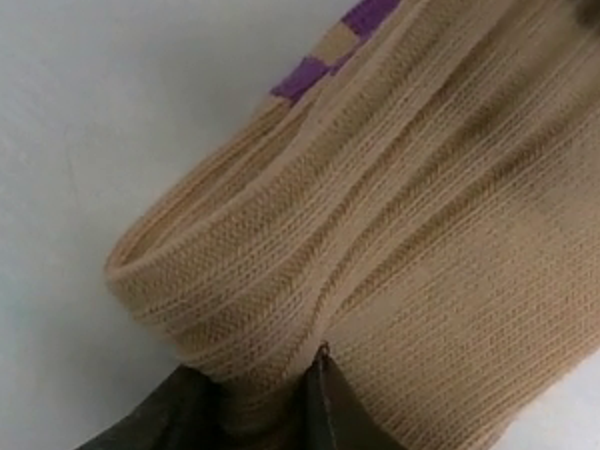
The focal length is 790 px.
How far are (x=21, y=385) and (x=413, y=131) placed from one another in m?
0.088

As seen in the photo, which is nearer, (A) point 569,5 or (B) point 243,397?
(B) point 243,397

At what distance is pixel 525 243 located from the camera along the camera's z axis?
6.39 inches

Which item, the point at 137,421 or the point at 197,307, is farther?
the point at 197,307

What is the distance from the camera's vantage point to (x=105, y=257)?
147mm

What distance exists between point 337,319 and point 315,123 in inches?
1.49

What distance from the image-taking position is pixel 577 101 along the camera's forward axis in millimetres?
165

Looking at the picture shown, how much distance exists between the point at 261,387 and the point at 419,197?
4.9 cm

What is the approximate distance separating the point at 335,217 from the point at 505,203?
0.123ft

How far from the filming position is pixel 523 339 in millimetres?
162

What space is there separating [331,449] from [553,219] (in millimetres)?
87

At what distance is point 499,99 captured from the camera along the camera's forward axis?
16.0cm

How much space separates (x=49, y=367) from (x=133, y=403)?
0.017 metres

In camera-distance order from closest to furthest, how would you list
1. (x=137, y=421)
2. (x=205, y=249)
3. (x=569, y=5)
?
(x=137, y=421), (x=205, y=249), (x=569, y=5)

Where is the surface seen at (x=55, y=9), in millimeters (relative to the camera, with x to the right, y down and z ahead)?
(-44, -39, 144)

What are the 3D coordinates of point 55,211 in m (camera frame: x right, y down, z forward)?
(-0.045, -0.002, 0.144)

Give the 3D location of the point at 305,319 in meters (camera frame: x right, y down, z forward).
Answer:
(0.001, 0.017, 0.145)

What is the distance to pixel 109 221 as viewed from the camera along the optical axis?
14.7 cm

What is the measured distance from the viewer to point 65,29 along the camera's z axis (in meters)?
0.145

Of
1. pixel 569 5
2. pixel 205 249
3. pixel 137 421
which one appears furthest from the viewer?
pixel 569 5

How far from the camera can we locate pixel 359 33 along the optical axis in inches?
6.14

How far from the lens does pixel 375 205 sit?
0.499ft
